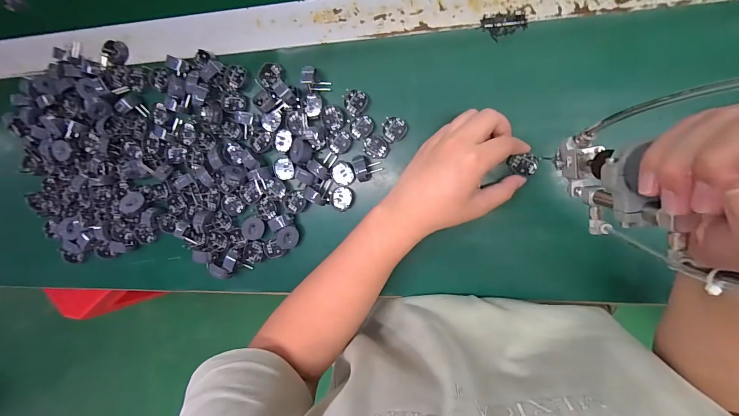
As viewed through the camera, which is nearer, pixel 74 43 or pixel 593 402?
pixel 593 402

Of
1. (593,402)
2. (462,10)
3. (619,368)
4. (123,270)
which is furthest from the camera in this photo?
(123,270)

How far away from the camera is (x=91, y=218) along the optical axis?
1.429 ft

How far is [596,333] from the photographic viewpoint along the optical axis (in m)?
0.30

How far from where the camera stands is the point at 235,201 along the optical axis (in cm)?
40.8

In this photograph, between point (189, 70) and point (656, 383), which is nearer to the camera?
point (656, 383)

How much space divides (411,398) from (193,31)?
46.1 centimetres

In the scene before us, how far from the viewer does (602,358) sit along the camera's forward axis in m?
0.27

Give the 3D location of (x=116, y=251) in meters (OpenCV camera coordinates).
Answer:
(-0.336, 0.058, 0.440)

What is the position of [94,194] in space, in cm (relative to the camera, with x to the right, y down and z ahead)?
(-36.1, -1.8, 43.4)

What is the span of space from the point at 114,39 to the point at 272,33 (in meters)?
0.20

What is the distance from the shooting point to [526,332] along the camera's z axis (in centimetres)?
31.1

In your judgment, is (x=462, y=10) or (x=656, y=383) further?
(x=462, y=10)

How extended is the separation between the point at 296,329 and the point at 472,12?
1.249ft

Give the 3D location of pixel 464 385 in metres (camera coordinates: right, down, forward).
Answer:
(0.073, 0.136, 0.254)

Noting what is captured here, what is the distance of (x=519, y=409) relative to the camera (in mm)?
240

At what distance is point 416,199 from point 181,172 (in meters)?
0.29

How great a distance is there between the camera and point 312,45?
1.239ft

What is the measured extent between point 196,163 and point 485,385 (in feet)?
1.28

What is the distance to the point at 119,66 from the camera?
41.2cm

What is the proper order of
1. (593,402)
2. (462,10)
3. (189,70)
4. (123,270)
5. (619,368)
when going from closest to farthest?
1. (593,402)
2. (619,368)
3. (462,10)
4. (189,70)
5. (123,270)

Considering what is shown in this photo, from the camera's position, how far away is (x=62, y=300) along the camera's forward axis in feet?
2.35

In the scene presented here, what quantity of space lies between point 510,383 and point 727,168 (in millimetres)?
206
